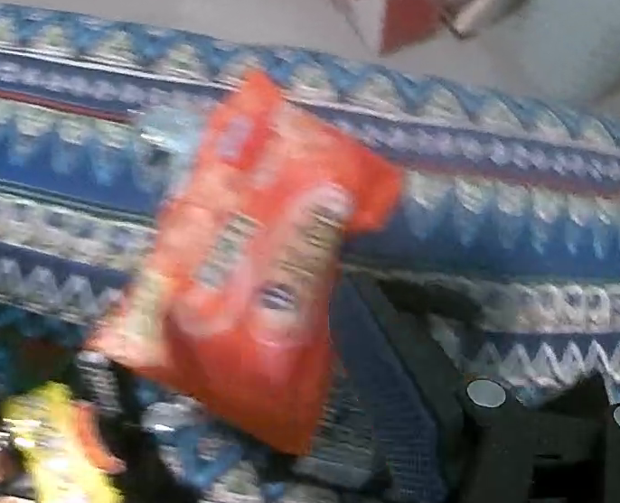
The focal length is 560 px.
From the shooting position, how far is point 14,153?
0.257 m

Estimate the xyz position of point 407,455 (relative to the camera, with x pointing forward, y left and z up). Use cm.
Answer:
(8.5, -1.7, -3.3)

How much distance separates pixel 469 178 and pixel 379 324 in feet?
0.698

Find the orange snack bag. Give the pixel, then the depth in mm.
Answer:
[251,264], 229 mm

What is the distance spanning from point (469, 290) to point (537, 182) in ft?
0.233

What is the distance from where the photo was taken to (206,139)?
241mm

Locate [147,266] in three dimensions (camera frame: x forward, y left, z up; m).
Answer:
(0.221, 0.065, -0.007)

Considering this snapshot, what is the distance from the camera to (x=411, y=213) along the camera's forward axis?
11.41 inches

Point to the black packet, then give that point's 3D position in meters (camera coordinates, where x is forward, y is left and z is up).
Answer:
[43,471], at (0.202, 0.102, -0.097)

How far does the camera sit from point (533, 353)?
0.290 m

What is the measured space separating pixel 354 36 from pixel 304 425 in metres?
0.668

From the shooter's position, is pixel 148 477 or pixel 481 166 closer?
pixel 148 477

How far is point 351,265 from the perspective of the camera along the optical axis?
0.282 meters

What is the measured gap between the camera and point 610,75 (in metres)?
0.724

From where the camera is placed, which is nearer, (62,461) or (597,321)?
(62,461)

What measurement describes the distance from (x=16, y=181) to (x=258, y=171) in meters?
0.127

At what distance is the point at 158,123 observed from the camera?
264mm

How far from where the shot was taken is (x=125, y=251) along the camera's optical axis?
26.3 centimetres
